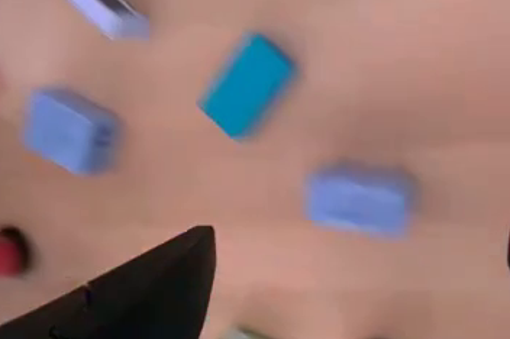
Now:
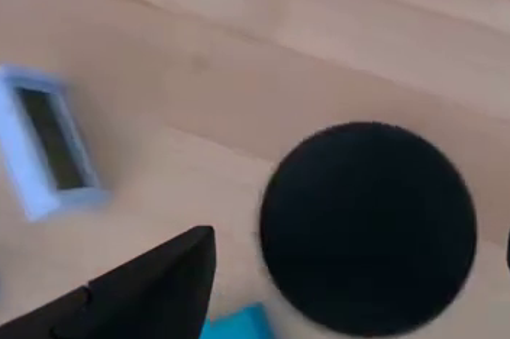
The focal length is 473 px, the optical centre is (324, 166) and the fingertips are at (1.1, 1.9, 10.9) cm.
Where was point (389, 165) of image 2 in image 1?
out of view
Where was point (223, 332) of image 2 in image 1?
[243, 63]
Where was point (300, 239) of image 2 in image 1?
out of view
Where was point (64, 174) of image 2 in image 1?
[116, 8]
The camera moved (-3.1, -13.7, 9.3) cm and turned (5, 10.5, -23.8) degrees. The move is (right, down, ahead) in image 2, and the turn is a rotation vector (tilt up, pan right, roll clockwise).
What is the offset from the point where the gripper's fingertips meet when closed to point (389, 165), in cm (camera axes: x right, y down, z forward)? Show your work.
In image 1: out of view, so can't triangulate
Estimated depth ~ 9.7 cm
Right of the camera = (x - centre x) * depth / focal length = (389 - 324) * 9.7 / 473 = 1.3 cm
Down from the camera = (y - centre y) * depth / focal length = (165 - 166) * 9.7 / 473 = 0.0 cm
From the fingertips = (right, down, depth) - fingertips = (1.3, 0.0, 9.7) - (1.1, 1.9, 10.9) = (0.2, -1.9, -1.2) cm
Between the fingers? no
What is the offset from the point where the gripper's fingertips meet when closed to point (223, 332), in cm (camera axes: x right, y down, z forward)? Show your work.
In image 1: (243, 63)
Lens distortion: small
Corrected for the turn = (243, 63) rotated by (-5, -10.5, 23.8) degrees = (197, 59)
Parallax in y = 59 - 332 = -273 px
Pixels from centre = 59 - 166 = -107 px
Depth = (focal length * move down - pixels from centre * move ahead) / parallax = (473 * (-13.7) - (-107) * 9.3) / (-273) = (-6480.1 - (-995.1)) / (-273) = -5485 / (-273) = 20.1 cm
Right of the camera = (x - centre x) * depth / focal length = (223 - 324) * 20.1 / 473 = -4.3 cm
Down from the camera = (y - centre y) * depth / focal length = (332 - 166) * 20.1 / 473 = 7.1 cm
From the fingertips = (right, down, depth) - fingertips = (-4.3, 7.1, 20.1) - (1.1, 1.9, 10.9) = (-5.4, 5.2, 9.2) cm
Between the fingers? no
